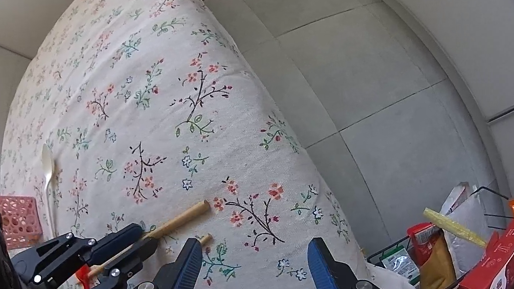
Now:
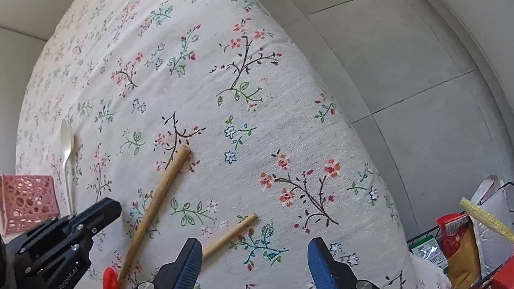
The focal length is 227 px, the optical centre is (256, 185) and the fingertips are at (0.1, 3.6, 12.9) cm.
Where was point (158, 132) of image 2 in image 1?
[127, 161]
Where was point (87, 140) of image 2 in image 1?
[66, 165]
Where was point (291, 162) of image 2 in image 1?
[239, 188]
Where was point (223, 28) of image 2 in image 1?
[183, 62]
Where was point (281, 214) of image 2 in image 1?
[232, 234]
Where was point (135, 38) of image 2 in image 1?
[107, 69]
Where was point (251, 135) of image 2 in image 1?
[204, 163]
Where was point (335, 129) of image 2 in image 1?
[279, 155]
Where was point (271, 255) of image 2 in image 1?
[227, 271]
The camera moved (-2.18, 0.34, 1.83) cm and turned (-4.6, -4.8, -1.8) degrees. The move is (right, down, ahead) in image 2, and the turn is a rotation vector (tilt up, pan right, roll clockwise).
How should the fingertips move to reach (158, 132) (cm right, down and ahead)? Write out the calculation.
Match in image 1: (127, 161)
Lens distortion: too large to triangulate
Depth ≈ 18.1 cm
Right of the camera ≈ -8.5 cm
Down from the camera ≈ -4.6 cm
Offset = (right, down, depth) − fingertips = (-8.5, -4.6, 18.1) − (0.1, 3.6, 12.9) = (-8.6, -8.2, 5.2) cm
Is that point where the fingertips would close? no
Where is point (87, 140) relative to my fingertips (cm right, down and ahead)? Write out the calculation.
Match in image 1: (66, 165)
Lens distortion: too large to triangulate
Depth ≈ 22.0 cm
Right of the camera ≈ -20.9 cm
Down from the camera ≈ -5.6 cm
Offset = (right, down, depth) − fingertips = (-20.9, -5.6, 22.0) − (0.1, 3.6, 12.9) = (-21.0, -9.2, 9.1) cm
Is that point where the fingertips would close? no
